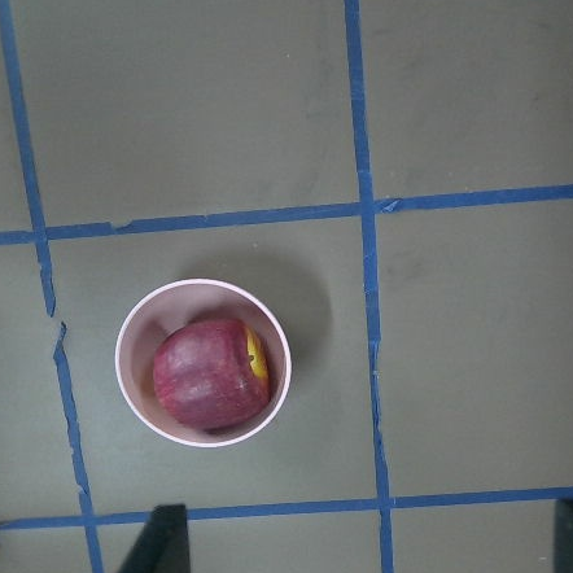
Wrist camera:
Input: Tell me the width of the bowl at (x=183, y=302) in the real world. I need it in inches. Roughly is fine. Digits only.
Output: 5
